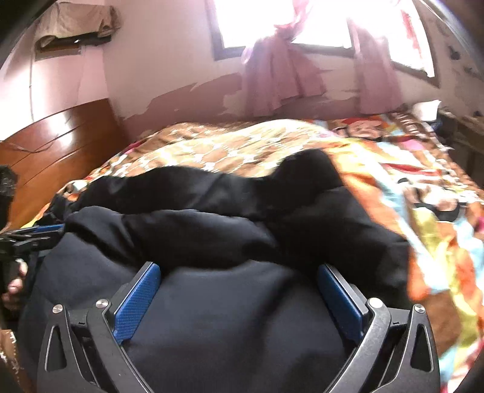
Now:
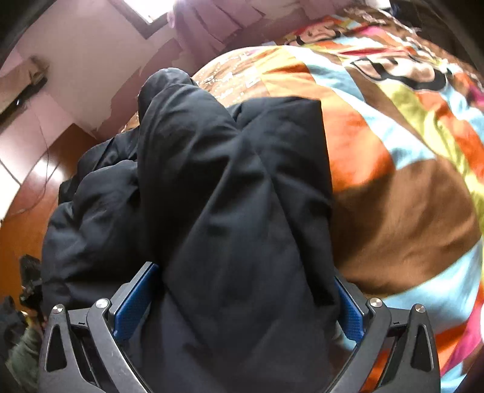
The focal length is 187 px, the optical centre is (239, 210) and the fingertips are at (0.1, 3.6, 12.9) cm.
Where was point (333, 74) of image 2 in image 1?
[394, 197]
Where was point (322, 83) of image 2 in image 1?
[387, 204]
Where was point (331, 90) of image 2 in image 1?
[393, 214]
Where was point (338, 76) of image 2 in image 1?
[397, 200]
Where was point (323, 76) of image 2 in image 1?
[388, 197]
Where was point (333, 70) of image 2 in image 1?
[394, 193]
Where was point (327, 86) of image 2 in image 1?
[391, 208]
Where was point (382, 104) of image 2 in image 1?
[415, 231]
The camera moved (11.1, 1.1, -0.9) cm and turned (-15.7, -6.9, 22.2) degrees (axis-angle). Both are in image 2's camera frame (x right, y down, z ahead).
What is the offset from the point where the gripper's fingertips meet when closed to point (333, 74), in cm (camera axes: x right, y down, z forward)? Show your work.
Match in image 1: (394, 197)
Lens distortion: too large to triangulate
Estimated depth: about 17.6 cm
Right of the camera: about 12.7 cm
Down from the camera: about -18.4 cm
Offset = (right, down, depth) - fingertips = (12.7, -18.4, 17.6) - (0.1, 3.6, 12.9) = (12.6, -22.0, 4.7) cm
Between the fingers? no
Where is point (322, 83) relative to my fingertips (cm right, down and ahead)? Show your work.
Match in image 1: (387, 204)
Lens distortion: too large to triangulate
Estimated depth: about 16.9 cm
Right of the camera: about 10.0 cm
Down from the camera: about -15.3 cm
Offset = (right, down, depth) - fingertips = (10.0, -15.3, 16.9) - (0.1, 3.6, 12.9) = (9.9, -18.9, 4.0) cm
Between the fingers? no
